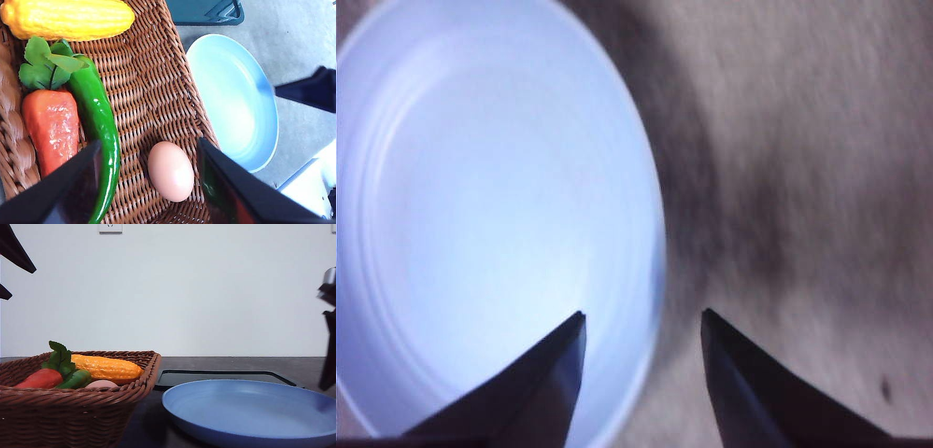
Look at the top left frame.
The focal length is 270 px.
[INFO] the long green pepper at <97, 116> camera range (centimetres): 24.3
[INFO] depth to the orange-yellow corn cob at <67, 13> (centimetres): 23.9
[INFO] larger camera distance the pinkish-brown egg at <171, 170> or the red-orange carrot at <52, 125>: pinkish-brown egg
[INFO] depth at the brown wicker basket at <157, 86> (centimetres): 31.0
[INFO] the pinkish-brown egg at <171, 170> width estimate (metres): 0.044
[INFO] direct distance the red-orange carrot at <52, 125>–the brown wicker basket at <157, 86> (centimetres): 13.2
